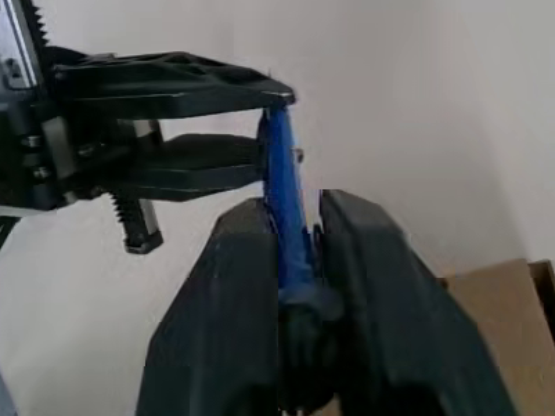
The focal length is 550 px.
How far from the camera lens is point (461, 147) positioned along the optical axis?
0.860 ft

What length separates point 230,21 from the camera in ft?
1.204

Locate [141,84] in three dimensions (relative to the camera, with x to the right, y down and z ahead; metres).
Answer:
(-0.040, -0.036, 0.159)

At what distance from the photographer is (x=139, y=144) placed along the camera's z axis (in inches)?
7.08

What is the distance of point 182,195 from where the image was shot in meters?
0.168

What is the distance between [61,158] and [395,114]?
17.7 centimetres

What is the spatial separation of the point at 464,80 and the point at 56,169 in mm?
202

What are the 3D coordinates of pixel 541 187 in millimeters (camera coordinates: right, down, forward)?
(115, -9, 239)

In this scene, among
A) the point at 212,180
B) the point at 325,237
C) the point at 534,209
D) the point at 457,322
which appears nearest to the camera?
the point at 457,322

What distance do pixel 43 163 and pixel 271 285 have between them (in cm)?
12.3

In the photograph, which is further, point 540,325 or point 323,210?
point 540,325

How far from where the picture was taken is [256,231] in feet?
0.255

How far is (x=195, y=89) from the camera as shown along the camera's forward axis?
0.149 metres

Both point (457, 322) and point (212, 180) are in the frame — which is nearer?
point (457, 322)

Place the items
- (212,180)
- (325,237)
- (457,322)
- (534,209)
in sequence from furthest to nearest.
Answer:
(534,209)
(212,180)
(325,237)
(457,322)

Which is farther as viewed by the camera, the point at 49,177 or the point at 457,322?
the point at 49,177

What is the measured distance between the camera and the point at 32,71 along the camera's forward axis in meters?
0.157

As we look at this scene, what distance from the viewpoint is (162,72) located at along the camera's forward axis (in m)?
0.157

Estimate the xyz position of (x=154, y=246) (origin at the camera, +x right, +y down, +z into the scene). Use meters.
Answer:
(-0.048, 0.015, 0.214)

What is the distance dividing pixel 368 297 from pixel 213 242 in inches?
0.89

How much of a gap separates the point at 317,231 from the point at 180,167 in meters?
0.082

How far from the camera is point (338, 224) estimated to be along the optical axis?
8.2cm

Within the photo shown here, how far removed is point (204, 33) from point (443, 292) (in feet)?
1.113
